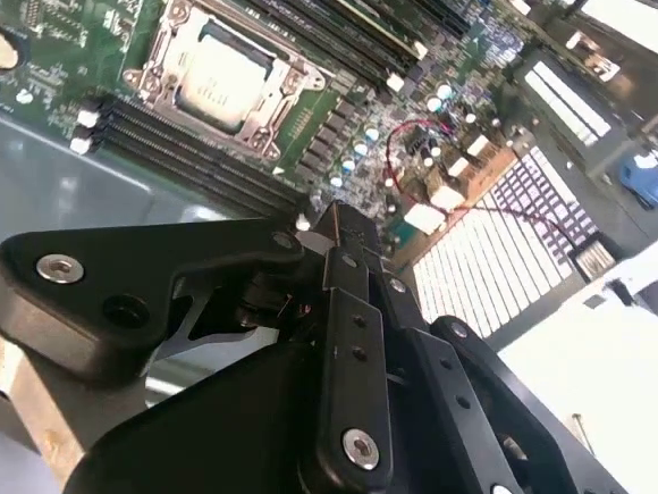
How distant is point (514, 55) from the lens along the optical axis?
25.5 cm

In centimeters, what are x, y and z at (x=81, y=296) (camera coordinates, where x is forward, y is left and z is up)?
(6.8, 3.8, -0.8)

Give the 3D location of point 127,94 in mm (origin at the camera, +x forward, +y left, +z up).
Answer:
(270, 122, 92)

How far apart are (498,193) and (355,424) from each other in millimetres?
227

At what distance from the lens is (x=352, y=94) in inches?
10.64

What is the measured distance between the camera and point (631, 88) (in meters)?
0.181

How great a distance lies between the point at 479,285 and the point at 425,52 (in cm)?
12.7

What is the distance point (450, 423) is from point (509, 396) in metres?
0.032

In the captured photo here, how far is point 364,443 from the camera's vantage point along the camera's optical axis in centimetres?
6.4

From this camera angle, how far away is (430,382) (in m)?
0.082

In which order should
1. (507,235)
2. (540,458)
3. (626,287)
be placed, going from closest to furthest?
(540,458), (626,287), (507,235)

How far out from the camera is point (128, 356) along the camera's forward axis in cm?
6.6

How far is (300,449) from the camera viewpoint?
65mm

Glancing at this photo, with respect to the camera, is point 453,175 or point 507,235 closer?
point 507,235

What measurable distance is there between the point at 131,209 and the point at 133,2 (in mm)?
118

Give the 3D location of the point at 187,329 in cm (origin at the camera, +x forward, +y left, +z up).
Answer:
(9.5, 3.0, -1.8)

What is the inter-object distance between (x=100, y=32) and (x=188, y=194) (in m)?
0.110

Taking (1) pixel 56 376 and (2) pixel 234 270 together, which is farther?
(2) pixel 234 270

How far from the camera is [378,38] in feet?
0.806

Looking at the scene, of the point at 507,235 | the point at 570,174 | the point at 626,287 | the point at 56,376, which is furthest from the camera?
the point at 507,235

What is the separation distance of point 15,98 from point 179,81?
10.6 centimetres

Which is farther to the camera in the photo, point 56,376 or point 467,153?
point 467,153

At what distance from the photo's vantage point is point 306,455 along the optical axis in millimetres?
62
